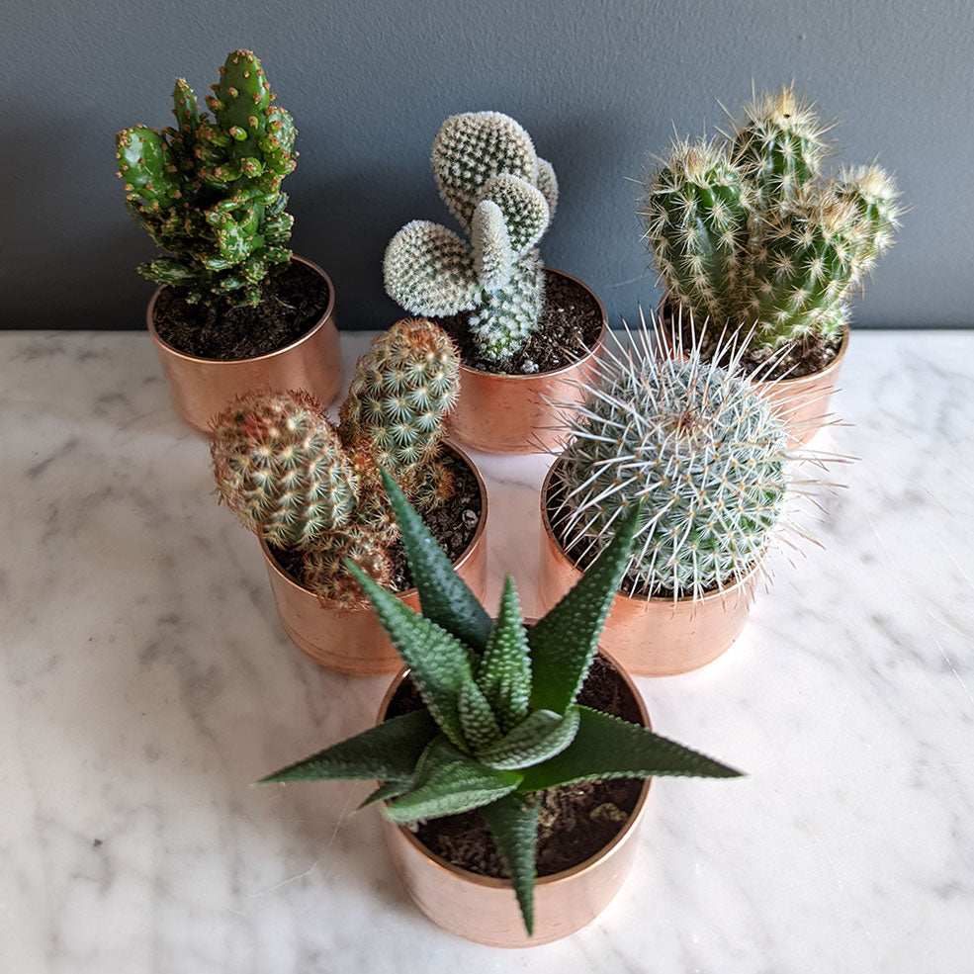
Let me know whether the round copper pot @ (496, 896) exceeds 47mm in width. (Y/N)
Y.
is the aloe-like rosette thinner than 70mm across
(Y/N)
N.
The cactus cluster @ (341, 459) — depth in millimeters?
346
